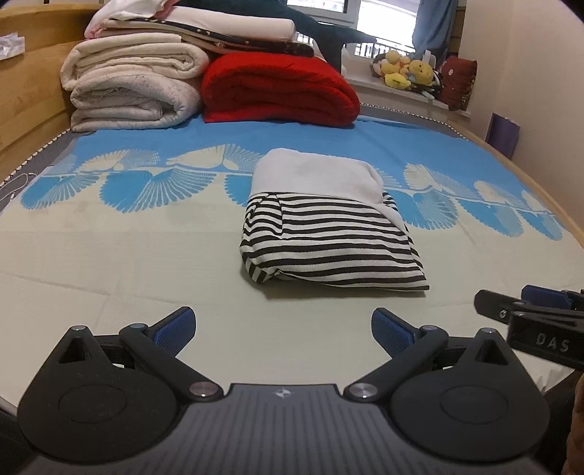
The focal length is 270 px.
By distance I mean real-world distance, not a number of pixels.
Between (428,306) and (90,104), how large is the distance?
118.7 centimetres

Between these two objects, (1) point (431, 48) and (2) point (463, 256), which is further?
(1) point (431, 48)

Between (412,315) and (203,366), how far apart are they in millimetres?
272

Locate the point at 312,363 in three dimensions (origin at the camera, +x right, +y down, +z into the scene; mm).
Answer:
(28, 130, 276)

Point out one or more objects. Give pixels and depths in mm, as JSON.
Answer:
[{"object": "red blanket", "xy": [277, 91], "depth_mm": 810}, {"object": "small garment", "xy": [328, 227], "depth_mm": 355}]

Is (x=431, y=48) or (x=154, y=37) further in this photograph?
(x=431, y=48)

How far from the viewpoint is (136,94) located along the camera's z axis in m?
0.73

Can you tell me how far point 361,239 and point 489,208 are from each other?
555mm

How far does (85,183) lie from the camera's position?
0.51 m

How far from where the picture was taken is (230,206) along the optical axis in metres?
0.48

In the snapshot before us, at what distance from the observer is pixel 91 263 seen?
341 mm

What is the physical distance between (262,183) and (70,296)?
13.40 inches

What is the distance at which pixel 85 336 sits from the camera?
0.07 m

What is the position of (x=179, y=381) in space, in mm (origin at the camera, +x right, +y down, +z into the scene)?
(-29, 36, 61)

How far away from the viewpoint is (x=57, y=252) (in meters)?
0.34

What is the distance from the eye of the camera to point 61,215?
1.360 feet

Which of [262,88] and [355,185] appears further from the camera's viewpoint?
[262,88]

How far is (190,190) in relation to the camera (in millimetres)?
510
